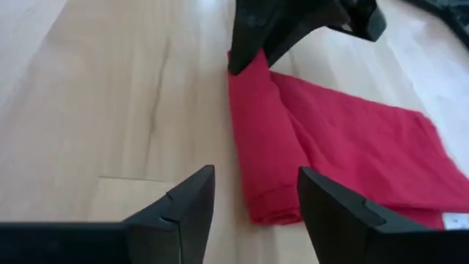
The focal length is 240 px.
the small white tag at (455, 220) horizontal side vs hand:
Right
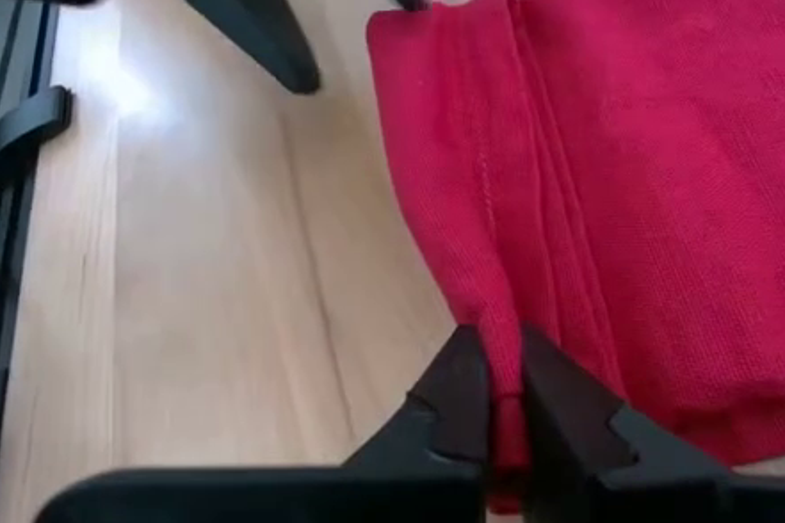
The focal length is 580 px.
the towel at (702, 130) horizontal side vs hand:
Right
